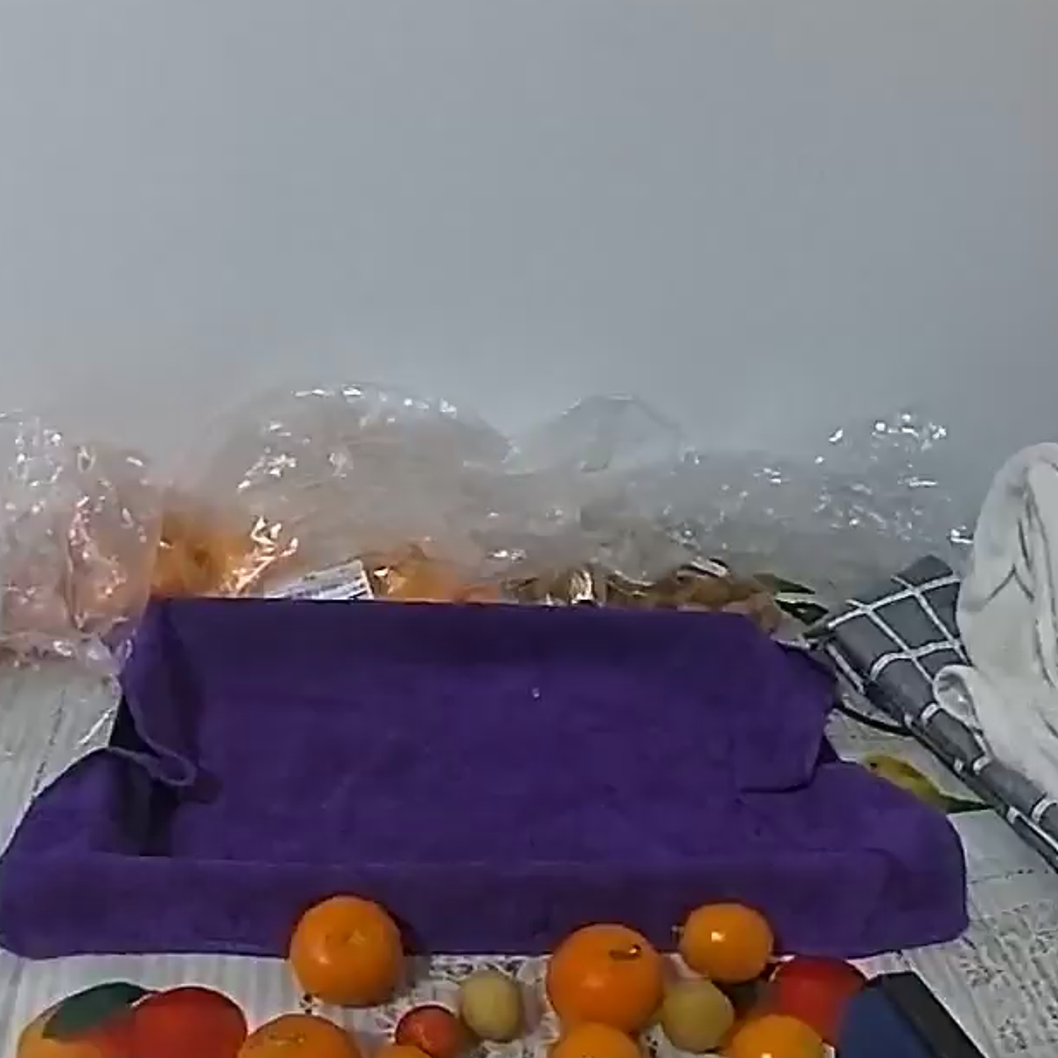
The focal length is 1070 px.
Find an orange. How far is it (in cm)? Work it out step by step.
Pixel: (602, 977)
Edge pixels: (549, 968), (662, 984)
Size in pixels = sqrt((662 - 549)^2 + (984 - 968)^2) = 114 px
Real size: about 4.1 cm
Distance = focal length * real size / size in pixels = 1070 * 4.1 / 114 = 38.5 cm
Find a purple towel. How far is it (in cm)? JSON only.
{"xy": [505, 776], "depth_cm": 49.3}
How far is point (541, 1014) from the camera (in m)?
0.38
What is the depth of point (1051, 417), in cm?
66.8
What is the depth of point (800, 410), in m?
0.66
